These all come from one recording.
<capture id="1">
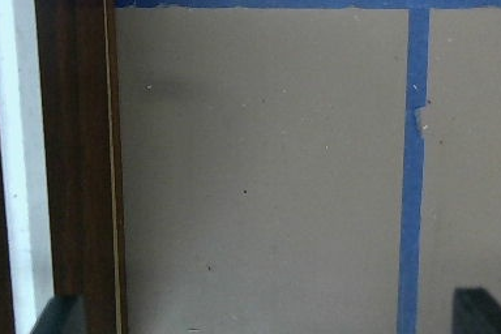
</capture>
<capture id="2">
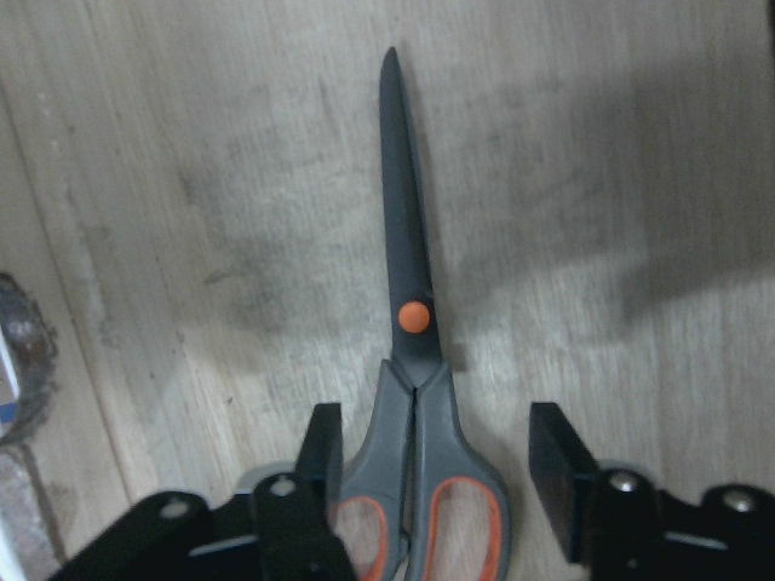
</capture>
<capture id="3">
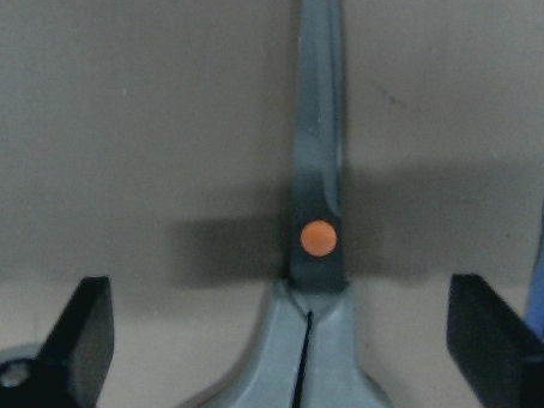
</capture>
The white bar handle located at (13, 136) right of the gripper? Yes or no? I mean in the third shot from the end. no
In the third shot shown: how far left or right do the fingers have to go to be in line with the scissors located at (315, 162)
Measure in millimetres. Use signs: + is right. +9
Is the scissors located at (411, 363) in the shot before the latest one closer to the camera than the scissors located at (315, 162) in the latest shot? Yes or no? no
